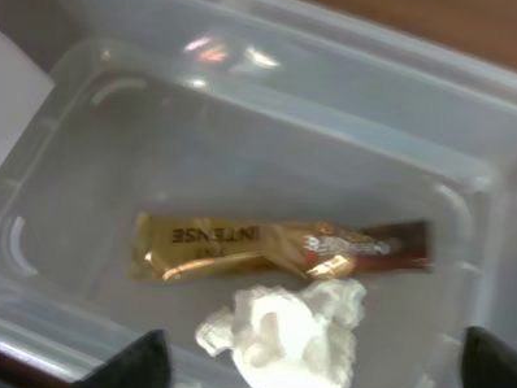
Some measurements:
> A robot computes the horizontal offset from the white tissue to the brown-gold crinkled wrapper in image pixels, with x increasing rightward. Is that offset positive or negative? Return JSON.
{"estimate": "negative"}
> Imagine a barrier running down the right edge of the frame. Which would be nearer to it sideways, the white tissue or the brown-gold crinkled wrapper? Return JSON.
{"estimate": "the white tissue"}
> If this photo were rotated 180 degrees, which would then sit nearer the top edge, the brown-gold crinkled wrapper or the white tissue? Return JSON.
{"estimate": "the white tissue"}
